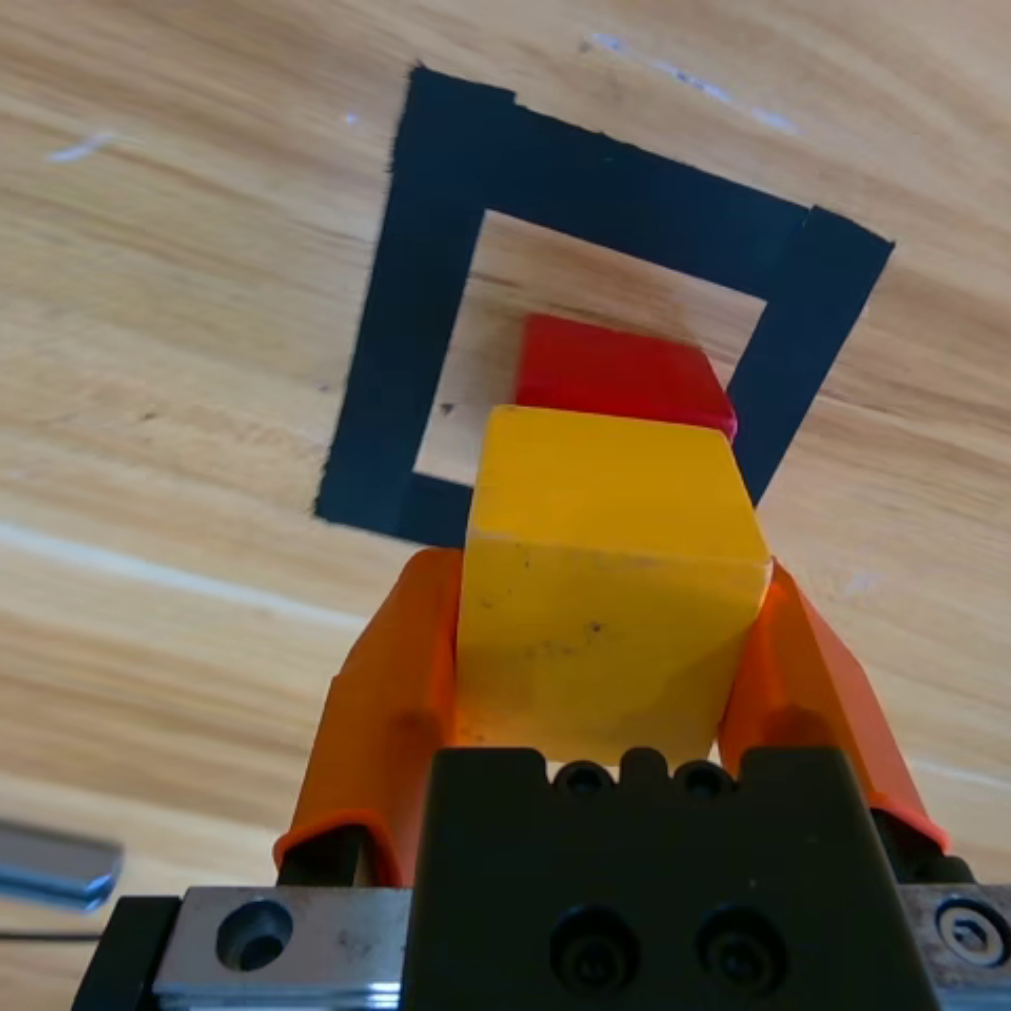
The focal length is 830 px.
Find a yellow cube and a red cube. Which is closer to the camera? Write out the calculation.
Yellow cube: pixel (618, 557), depth ~ 11.7 cm
Red cube: pixel (580, 367), depth ~ 15.4 cm
Depths: 11.7 < 15.4
Closer: yellow cube
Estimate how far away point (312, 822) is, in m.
0.090
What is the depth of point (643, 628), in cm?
12.3
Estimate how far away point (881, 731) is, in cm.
10.3
